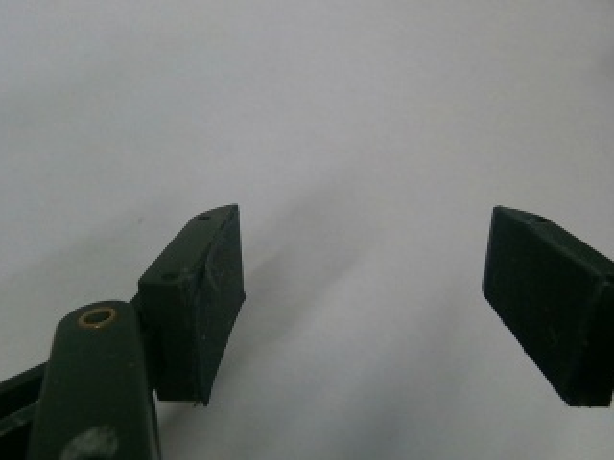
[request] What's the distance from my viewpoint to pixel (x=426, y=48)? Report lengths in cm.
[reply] 20.4 centimetres.
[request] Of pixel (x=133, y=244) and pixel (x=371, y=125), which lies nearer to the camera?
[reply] Pixel (x=133, y=244).
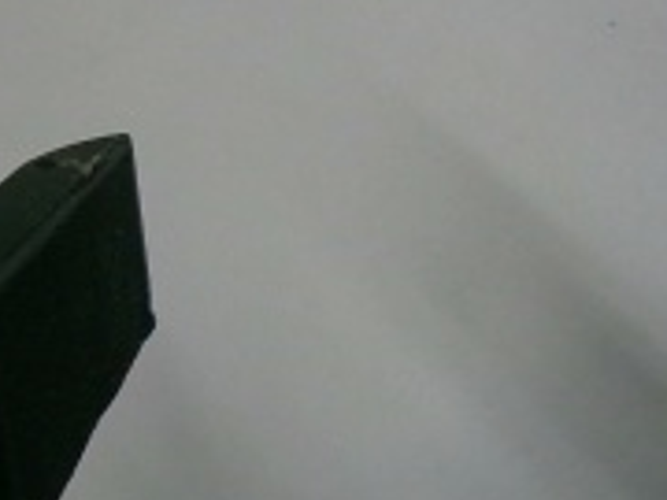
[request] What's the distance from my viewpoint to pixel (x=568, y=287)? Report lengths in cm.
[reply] 14.9 centimetres.
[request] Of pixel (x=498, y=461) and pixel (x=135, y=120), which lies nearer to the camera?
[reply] Pixel (x=498, y=461).
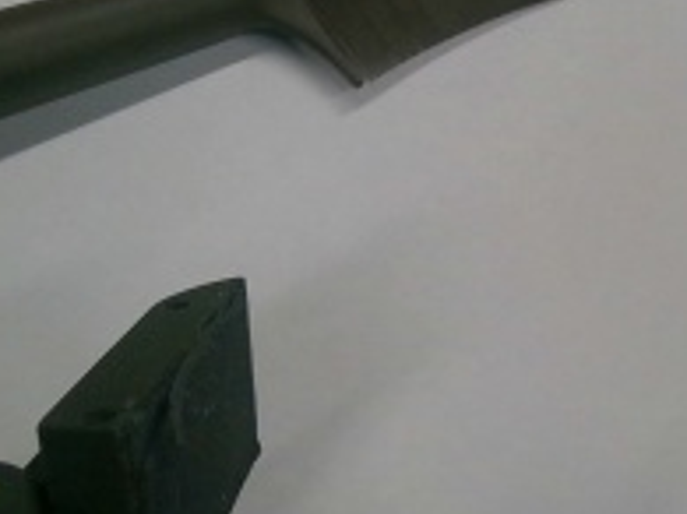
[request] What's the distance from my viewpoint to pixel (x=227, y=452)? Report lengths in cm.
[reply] 9.2 centimetres.
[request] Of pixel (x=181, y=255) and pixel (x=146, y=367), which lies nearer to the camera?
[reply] Pixel (x=146, y=367).
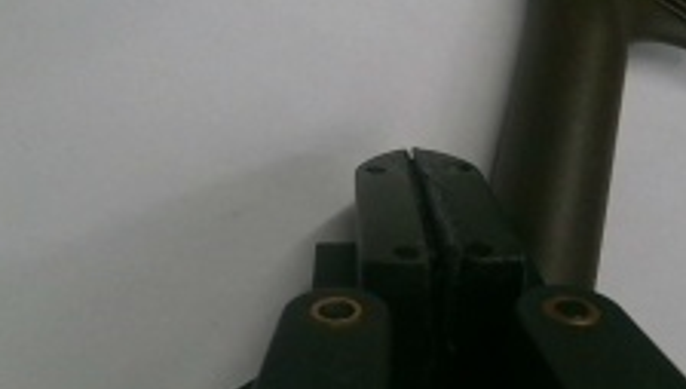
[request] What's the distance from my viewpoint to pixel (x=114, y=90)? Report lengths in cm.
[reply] 10.6 centimetres.
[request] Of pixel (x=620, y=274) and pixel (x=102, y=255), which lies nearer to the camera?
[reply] Pixel (x=102, y=255).
